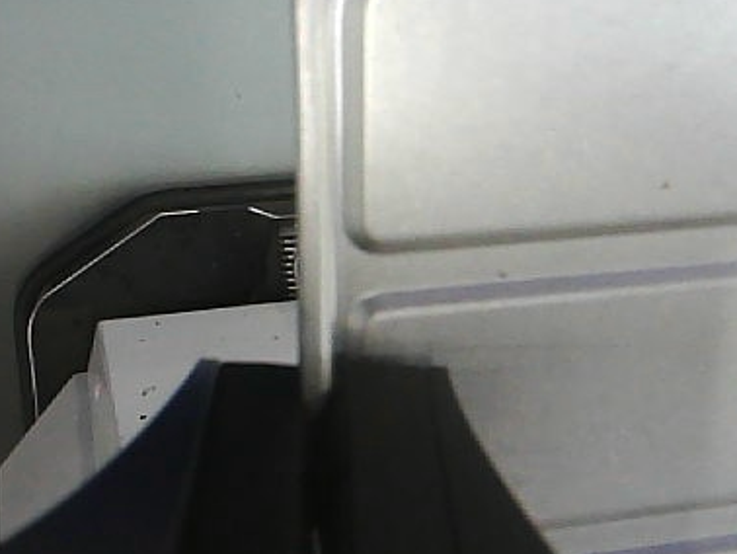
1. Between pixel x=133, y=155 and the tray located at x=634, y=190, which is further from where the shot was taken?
Probably pixel x=133, y=155.
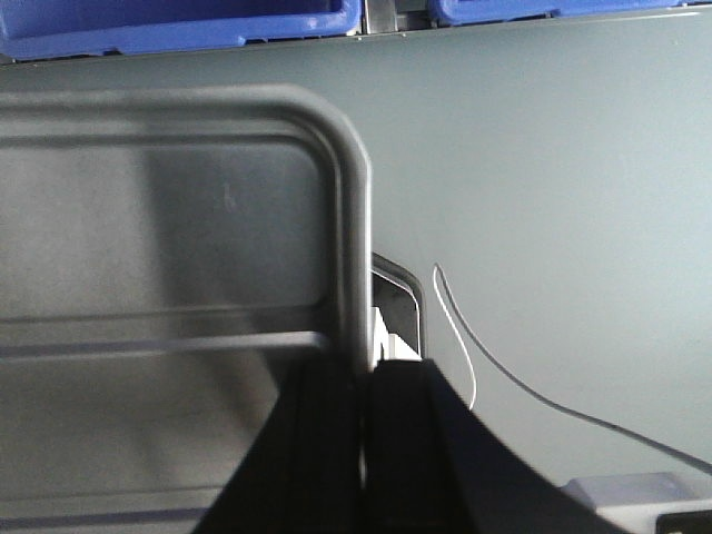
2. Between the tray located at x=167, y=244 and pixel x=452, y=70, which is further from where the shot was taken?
Probably pixel x=452, y=70.
